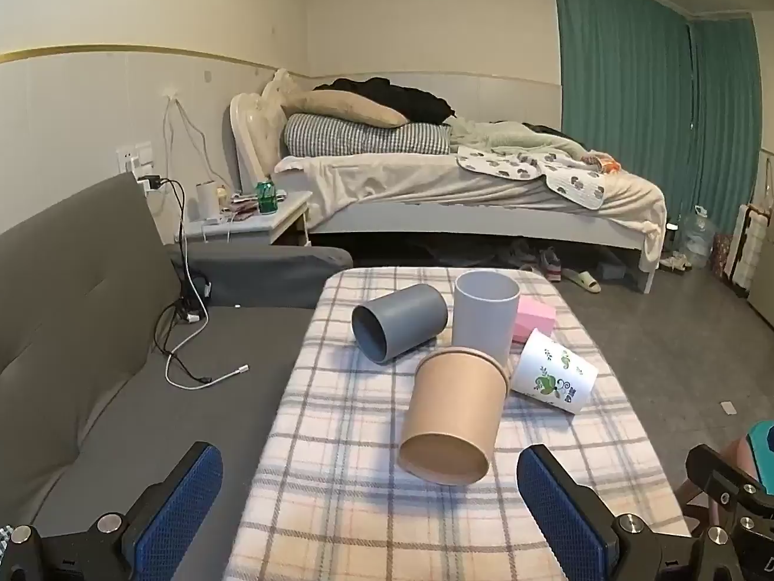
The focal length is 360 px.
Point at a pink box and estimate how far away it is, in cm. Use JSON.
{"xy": [535, 317], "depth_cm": 40.8}
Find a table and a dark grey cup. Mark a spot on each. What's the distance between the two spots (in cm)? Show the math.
Table: at (382, 542), depth ≈ 24.7 cm
Dark grey cup: at (400, 322), depth ≈ 40.1 cm
Offset in the image plane ≈ 17.6 cm
Depth offset = 40.1 - 24.7 = 15.4 cm
Distance = √(offset in the image plane² + depth offset²) = √(17.6² + 15.4²) = 23.4 cm
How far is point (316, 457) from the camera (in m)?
0.318
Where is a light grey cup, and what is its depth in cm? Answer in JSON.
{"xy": [485, 309], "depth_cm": 34.3}
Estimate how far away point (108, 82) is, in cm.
63.8
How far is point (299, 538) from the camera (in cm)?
25.0
